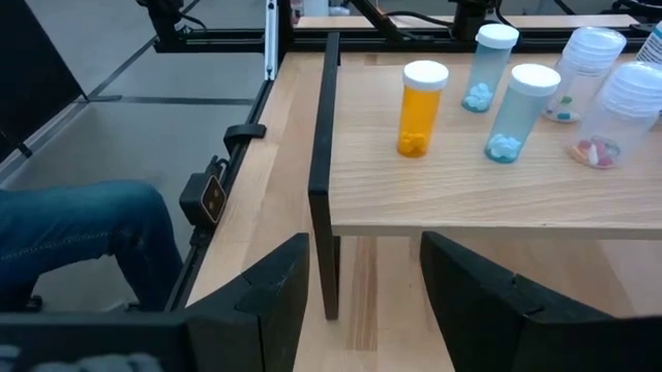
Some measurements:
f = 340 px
From the fingertips, the distance to the small orange bottle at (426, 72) comes to 13.4 centimeters.
